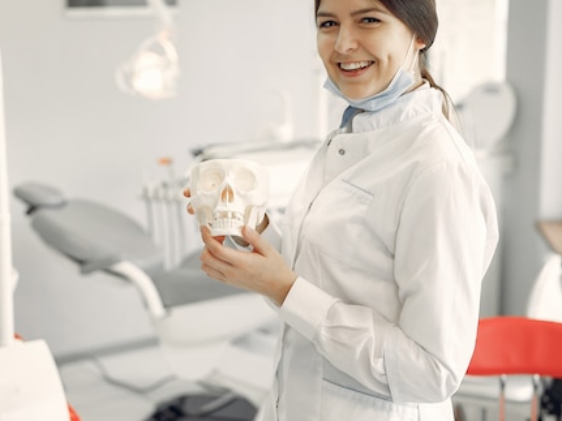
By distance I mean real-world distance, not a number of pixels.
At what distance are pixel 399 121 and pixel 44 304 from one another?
9.77 feet

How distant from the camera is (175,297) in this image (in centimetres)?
311

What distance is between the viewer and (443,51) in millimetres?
3658

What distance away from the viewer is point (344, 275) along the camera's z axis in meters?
1.26

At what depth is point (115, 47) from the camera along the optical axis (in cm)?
400

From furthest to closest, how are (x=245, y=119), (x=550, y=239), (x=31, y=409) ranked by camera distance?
(x=245, y=119) → (x=550, y=239) → (x=31, y=409)

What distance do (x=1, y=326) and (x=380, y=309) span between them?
107 centimetres

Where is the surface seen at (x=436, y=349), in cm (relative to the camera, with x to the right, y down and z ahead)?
(20, 18, 117)

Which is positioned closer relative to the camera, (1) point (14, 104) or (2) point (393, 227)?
(2) point (393, 227)

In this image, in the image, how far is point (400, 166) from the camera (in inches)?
47.5

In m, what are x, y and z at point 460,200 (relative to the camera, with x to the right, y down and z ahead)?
(0.23, -0.01, 1.16)

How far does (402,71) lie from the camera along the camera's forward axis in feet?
4.03

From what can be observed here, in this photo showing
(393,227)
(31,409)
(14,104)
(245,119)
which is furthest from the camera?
(245,119)

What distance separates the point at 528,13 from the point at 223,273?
2.69 meters

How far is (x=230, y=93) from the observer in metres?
4.38

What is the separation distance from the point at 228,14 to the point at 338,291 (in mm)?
3239

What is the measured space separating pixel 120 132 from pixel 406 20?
2999mm

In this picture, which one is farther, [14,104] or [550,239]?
[14,104]

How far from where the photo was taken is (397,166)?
1.22 metres

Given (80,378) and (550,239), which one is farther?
(80,378)

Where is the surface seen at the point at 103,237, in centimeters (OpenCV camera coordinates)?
(-67, 10, 338)

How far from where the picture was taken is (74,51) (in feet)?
12.8

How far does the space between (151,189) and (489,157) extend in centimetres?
140
